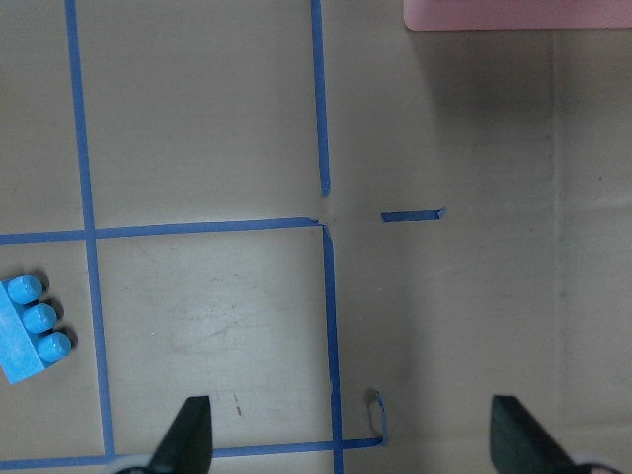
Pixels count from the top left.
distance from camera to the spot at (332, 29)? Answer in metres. 0.456 m
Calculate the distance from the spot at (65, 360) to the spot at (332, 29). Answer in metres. 0.435 m
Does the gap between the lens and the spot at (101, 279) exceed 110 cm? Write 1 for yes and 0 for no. 0
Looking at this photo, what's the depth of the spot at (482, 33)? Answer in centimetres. 46.1 cm
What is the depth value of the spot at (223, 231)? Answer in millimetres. 468 mm
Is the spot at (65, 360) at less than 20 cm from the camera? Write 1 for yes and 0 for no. 0
